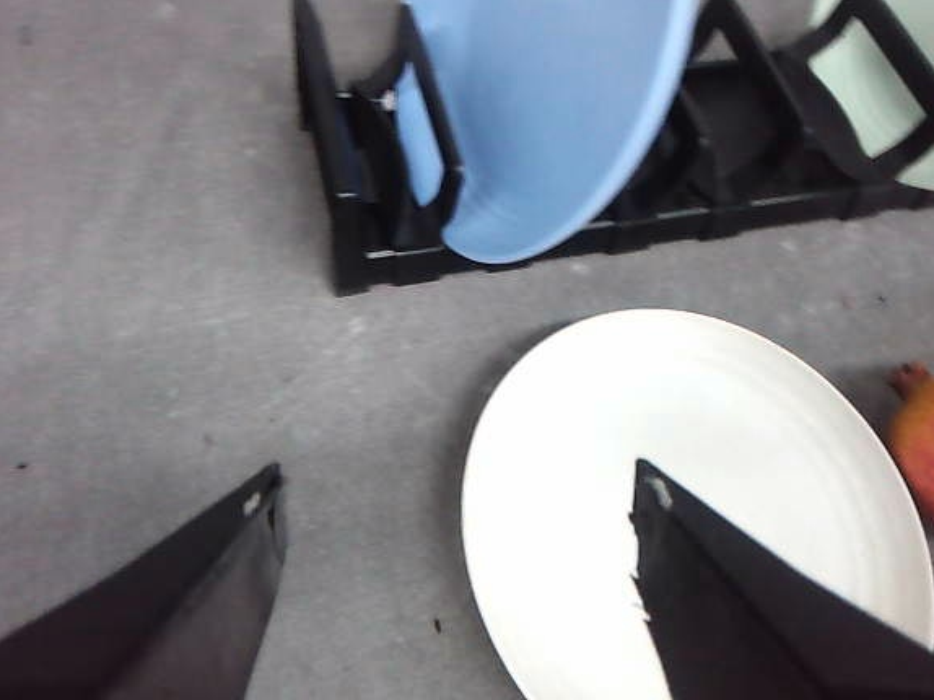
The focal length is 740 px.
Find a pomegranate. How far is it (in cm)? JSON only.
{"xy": [931, 441], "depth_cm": 32.8}
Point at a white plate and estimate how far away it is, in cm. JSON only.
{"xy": [698, 472], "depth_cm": 34.9}
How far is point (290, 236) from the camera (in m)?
0.381
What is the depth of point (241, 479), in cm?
31.9
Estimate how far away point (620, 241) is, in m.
0.396
